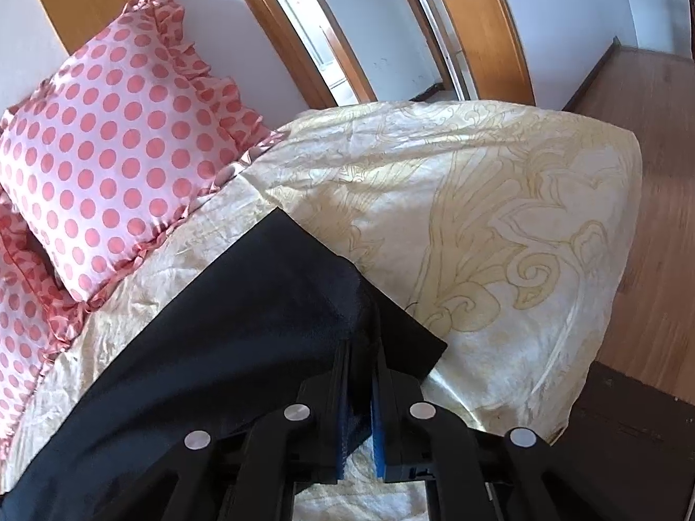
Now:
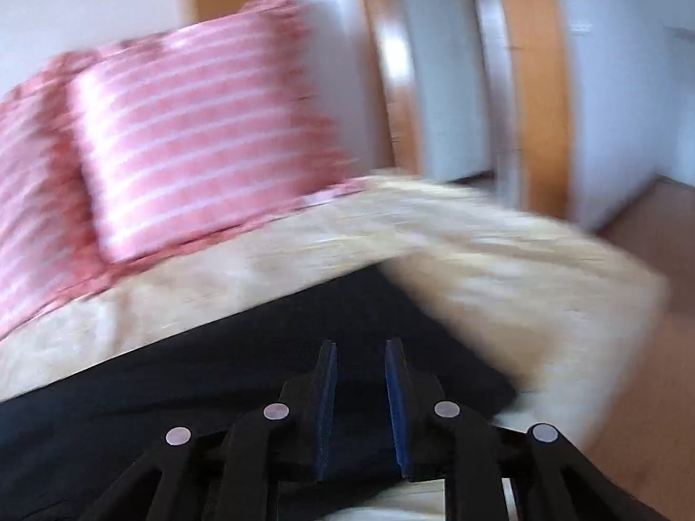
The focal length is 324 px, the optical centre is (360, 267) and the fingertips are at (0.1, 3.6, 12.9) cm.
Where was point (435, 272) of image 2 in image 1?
[346, 200]
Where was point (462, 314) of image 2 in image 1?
[372, 245]
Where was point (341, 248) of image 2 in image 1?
[260, 207]
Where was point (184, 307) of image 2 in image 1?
[130, 325]
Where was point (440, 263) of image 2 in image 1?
[350, 189]
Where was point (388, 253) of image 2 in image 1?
[301, 195]
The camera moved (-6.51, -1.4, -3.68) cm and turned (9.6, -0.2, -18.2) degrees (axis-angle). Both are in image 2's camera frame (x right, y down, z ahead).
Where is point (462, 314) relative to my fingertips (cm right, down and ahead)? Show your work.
In image 1: (372, 245)
Lens distortion: small
With the camera's turn undone = (372, 245) rotated by (-9.6, 0.2, 18.2) degrees = (371, 304)
Disparity in x = 371 - 462 = -91 px
Pixels from centre = 371 - 360 = 11 px
Depth = (focal length * move right - pixels from centre * move ahead) / disparity = (324 * (-6.51) - 11 * (-3.68)) / (-91) = (-2109.24 - (-40.48)) / (-91) = -2068.76 / (-91) = 22.7 cm
Right of the camera ~ 7.4 cm
Down from the camera ~ 3.5 cm
Offset = (right, down, depth) - fingertips = (7.4, 3.5, 22.7) - (0.1, 3.6, 12.9) = (7.3, -0.1, 9.8) cm
Between the fingers? no
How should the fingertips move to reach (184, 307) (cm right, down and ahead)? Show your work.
In image 1: (130, 325)
Lens distortion: too large to triangulate
Depth ~ 29.3 cm
Right of the camera ~ -17.9 cm
Down from the camera ~ 4.1 cm
Offset = (right, down, depth) - fingertips = (-17.9, 4.1, 29.3) - (0.1, 3.6, 12.9) = (-18.0, 0.5, 16.4) cm
Between the fingers? no
